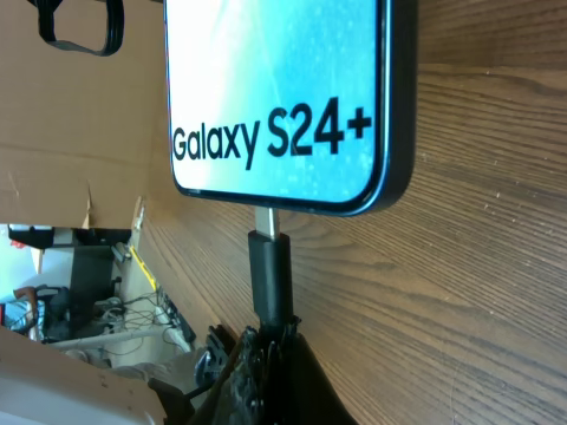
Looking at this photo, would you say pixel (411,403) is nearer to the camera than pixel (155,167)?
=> yes
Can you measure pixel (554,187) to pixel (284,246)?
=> approximately 22.3 cm
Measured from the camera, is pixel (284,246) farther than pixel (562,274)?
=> no
